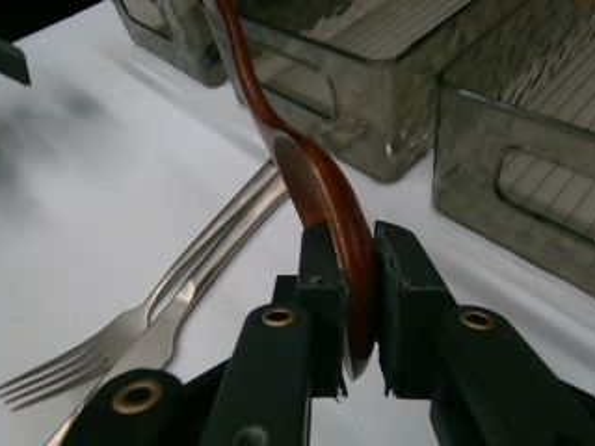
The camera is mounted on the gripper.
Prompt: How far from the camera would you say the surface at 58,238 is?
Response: 258 mm

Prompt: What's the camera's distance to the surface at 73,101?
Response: 366 mm

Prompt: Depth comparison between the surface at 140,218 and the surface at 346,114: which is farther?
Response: the surface at 140,218

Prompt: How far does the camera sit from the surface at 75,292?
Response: 227 mm

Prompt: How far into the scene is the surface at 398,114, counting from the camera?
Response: 194 mm

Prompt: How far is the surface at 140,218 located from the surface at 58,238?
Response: 54 mm

